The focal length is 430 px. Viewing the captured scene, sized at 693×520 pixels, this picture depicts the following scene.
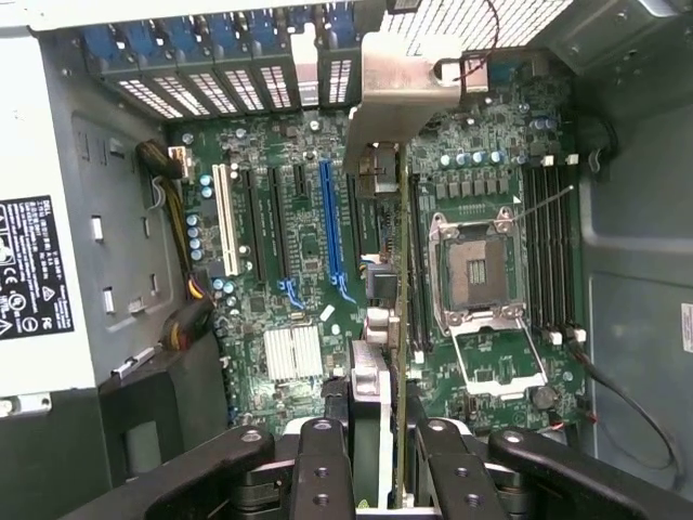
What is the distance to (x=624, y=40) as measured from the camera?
246mm

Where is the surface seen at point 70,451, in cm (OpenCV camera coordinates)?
(-13.4, 9.1, 20.5)

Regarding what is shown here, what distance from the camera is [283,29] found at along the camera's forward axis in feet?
0.743

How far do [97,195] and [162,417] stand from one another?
0.415 ft

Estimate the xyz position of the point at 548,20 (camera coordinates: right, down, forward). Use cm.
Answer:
(12.8, -15.5, 26.6)

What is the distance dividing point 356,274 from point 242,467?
26.1 centimetres

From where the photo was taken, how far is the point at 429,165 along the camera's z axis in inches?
13.60

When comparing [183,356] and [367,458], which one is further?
[183,356]

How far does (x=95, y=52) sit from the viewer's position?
217 millimetres

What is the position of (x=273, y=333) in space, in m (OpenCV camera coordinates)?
(-0.059, 0.055, 0.348)

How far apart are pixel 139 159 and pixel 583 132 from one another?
0.336 m

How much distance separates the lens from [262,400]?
356 millimetres

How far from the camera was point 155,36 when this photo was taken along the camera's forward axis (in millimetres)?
219

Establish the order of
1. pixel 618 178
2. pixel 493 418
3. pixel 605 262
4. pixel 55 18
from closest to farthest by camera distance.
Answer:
1. pixel 55 18
2. pixel 618 178
3. pixel 605 262
4. pixel 493 418

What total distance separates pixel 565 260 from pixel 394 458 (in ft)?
0.961

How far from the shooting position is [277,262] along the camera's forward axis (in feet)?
1.127

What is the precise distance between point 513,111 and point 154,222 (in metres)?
0.292

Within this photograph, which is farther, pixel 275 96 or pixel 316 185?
pixel 316 185

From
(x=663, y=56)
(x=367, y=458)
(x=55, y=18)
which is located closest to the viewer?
(x=367, y=458)

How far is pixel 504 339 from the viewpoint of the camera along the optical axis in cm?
36.1

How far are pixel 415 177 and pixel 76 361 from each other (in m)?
0.251

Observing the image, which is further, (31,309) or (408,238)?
(408,238)

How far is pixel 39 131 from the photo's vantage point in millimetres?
192
